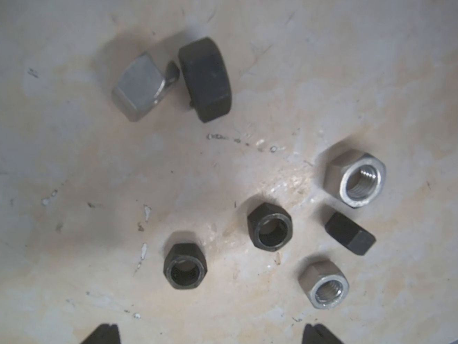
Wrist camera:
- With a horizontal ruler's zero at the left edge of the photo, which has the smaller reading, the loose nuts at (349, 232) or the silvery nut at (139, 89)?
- the silvery nut
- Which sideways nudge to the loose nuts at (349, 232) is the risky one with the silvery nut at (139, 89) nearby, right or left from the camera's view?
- left
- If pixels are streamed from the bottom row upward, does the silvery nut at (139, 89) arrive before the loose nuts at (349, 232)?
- no
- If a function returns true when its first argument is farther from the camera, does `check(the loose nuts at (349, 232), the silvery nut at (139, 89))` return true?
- yes
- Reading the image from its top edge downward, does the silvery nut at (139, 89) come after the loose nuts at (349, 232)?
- no
